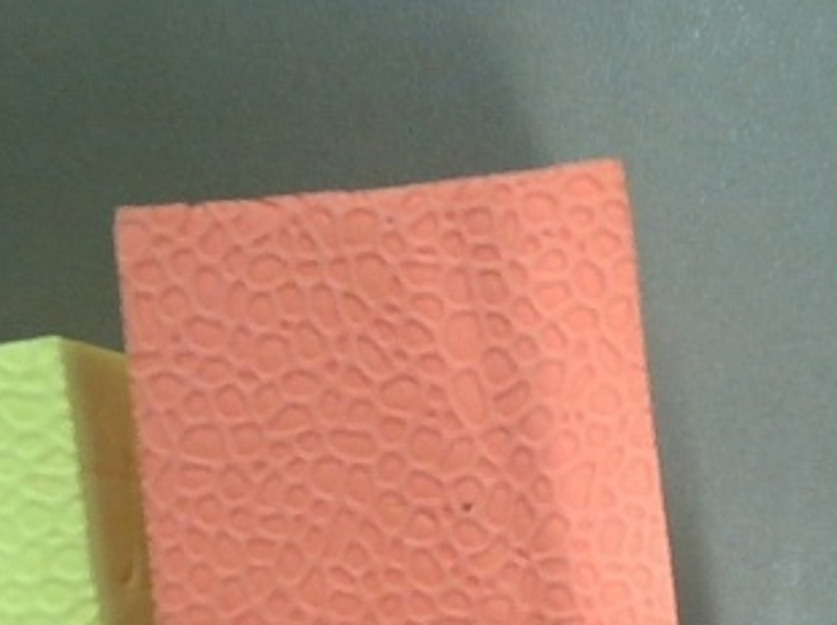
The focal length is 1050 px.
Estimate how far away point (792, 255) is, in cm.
18.3
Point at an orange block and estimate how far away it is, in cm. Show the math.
Location: (394, 382)
Opposite edges: (142, 463), (649, 408)
Size in the image = √((649 - 142)² + (463 - 408)²) = 510 px
Physical size ≈ 5.8 cm
Depth = focal length × physical size / size in the image = 1050 × 5.8 / 510 = 11.9 cm
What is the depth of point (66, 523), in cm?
11.8
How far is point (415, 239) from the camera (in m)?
0.12
